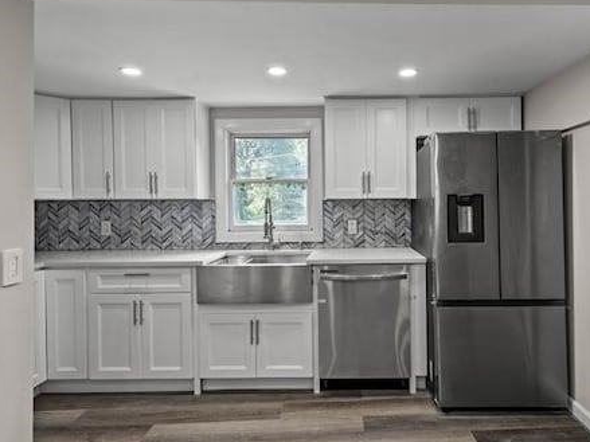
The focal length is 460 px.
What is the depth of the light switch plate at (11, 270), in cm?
160.5
